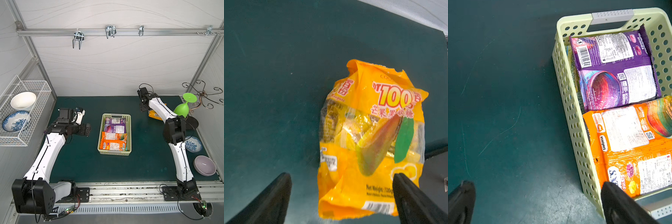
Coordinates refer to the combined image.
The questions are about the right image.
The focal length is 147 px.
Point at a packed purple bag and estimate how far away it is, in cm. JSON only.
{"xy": [615, 70], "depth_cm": 24.6}
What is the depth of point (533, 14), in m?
0.323
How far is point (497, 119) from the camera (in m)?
0.273
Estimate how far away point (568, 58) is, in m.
0.265
